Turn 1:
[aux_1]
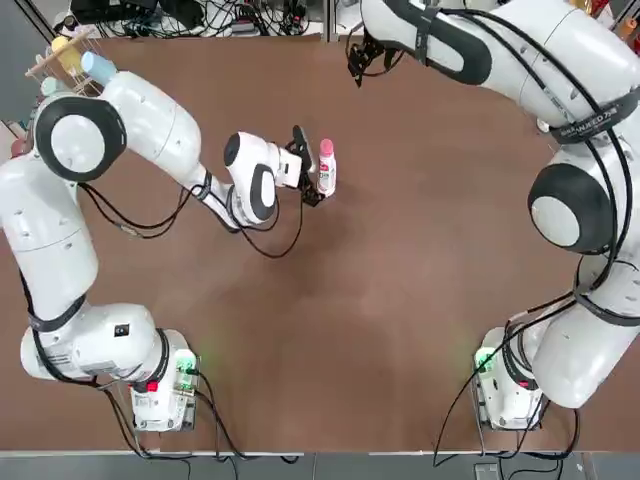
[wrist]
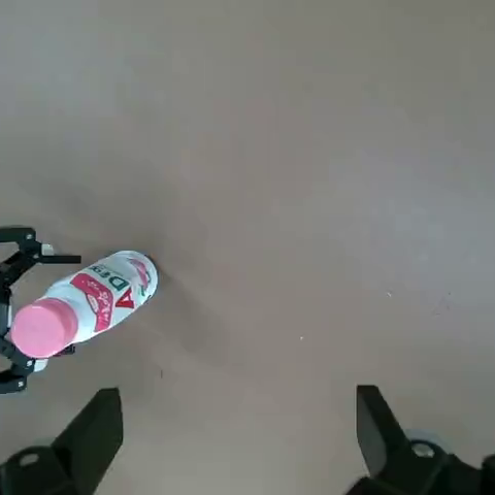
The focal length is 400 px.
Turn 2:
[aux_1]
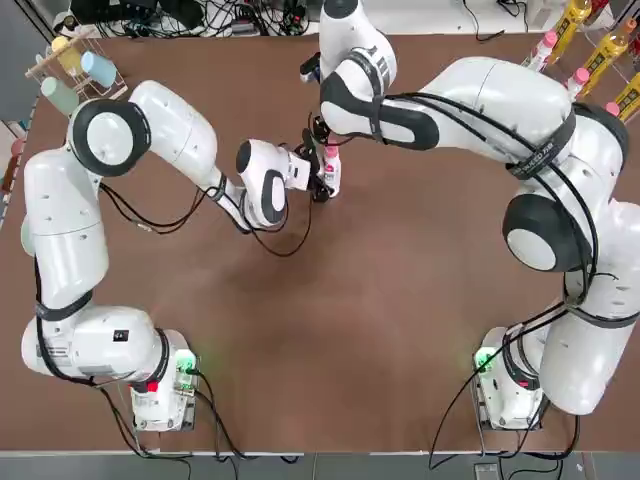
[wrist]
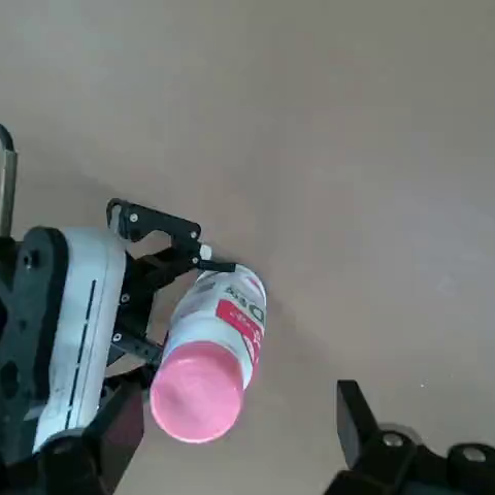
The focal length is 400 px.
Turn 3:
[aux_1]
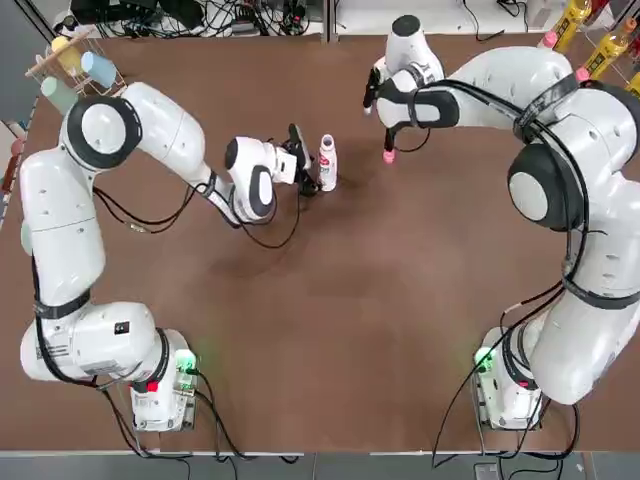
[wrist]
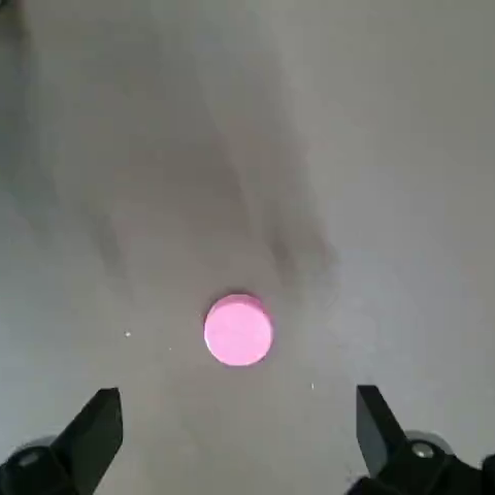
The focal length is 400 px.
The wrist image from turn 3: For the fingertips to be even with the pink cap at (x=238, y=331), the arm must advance 6.9 centimeters.
